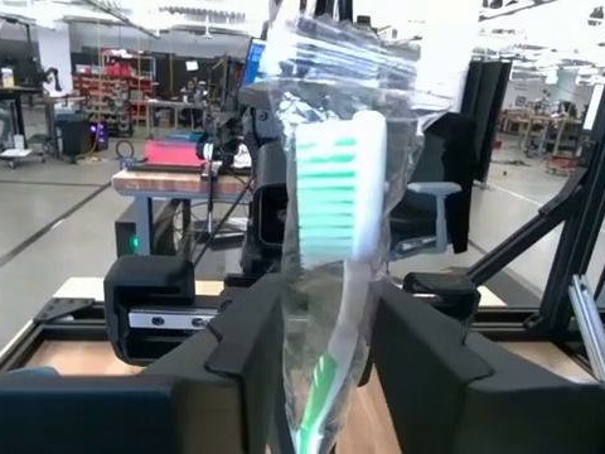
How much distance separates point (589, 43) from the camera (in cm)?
518.1

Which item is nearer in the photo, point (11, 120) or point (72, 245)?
point (72, 245)

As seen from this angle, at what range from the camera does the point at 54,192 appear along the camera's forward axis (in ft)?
14.268

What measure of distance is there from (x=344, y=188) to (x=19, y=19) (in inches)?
243.05

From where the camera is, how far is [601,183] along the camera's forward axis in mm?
546

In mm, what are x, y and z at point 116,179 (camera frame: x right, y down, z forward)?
(-711, -181, 1531)

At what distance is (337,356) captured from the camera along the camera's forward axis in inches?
4.07

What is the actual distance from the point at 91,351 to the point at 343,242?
52.4 centimetres

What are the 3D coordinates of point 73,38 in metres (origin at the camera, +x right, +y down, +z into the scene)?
(-2.815, -2.317, 4.892)

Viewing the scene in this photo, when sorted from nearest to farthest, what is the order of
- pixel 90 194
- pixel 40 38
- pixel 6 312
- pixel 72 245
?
pixel 6 312
pixel 72 245
pixel 90 194
pixel 40 38

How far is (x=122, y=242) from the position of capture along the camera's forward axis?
2.080m

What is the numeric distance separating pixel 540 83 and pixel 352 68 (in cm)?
634.3

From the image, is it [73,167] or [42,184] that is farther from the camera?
[73,167]

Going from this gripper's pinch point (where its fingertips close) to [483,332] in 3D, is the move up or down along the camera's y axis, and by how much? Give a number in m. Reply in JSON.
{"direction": "down", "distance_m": 0.134}

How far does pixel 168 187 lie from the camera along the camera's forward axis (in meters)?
1.534

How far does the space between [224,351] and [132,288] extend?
5.50 inches

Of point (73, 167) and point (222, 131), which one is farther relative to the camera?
point (73, 167)

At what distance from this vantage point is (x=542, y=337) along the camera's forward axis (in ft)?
2.024

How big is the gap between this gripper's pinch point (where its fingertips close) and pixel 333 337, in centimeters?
1.1

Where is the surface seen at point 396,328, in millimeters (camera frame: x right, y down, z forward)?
(19, 21, 83)

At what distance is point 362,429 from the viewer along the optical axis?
43.0 cm

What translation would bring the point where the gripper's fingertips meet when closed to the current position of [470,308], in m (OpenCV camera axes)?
(0.080, 0.022, 0.101)

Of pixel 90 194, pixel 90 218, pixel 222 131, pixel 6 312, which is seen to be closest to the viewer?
pixel 222 131

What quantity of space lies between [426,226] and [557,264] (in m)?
1.572

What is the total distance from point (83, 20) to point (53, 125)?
1.363 meters

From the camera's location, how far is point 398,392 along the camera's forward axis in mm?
84

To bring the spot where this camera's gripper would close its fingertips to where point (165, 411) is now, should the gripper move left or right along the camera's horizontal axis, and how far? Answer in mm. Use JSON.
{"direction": "left", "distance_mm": 18}
